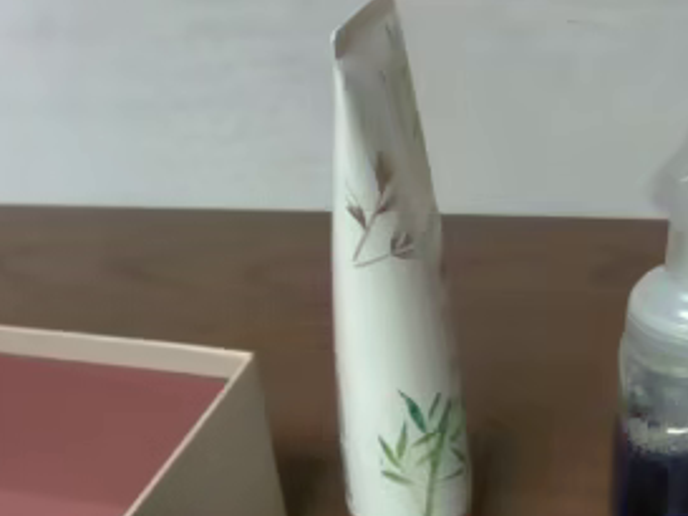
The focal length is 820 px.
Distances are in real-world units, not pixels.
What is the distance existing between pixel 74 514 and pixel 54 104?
15.80 inches

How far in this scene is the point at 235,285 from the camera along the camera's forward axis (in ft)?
1.82

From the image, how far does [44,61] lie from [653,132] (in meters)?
0.46

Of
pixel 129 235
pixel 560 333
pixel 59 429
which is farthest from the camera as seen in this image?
pixel 129 235

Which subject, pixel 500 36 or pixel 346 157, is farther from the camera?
pixel 500 36

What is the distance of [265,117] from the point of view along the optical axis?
63.0 cm

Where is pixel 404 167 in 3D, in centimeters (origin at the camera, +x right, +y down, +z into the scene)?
(1.8, -2.6, 23.7)

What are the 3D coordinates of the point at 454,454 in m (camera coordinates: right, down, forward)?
(0.040, 0.070, 0.285)

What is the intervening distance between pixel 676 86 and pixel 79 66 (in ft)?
1.43

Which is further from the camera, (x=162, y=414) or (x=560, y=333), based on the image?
(x=560, y=333)

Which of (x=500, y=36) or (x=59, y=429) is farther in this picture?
(x=500, y=36)

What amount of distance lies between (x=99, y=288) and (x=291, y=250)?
0.13 meters

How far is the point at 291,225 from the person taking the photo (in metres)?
0.63

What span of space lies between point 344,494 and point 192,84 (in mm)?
377

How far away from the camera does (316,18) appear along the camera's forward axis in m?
0.58

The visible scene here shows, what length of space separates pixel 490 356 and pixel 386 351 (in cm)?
20.0

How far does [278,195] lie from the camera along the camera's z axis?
659 millimetres

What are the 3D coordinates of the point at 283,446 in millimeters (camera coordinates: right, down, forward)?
(-28, 91, 395)

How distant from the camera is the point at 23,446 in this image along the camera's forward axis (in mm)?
366

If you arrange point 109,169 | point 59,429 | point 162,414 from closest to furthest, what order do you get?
point 162,414 < point 59,429 < point 109,169

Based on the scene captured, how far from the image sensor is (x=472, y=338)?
46.4 cm

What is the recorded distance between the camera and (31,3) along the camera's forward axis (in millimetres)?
643

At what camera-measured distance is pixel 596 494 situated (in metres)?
0.34
